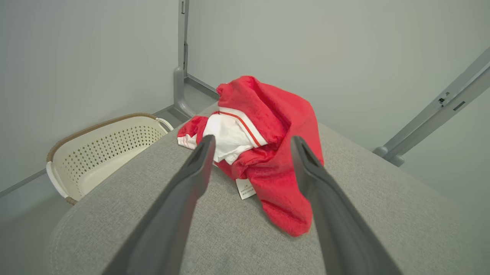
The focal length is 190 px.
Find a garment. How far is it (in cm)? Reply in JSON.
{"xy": [275, 152], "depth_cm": 22.4}
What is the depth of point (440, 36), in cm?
47.0
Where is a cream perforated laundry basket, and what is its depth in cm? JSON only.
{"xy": [103, 152], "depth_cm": 58.2}
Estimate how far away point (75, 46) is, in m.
0.397
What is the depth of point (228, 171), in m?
0.269
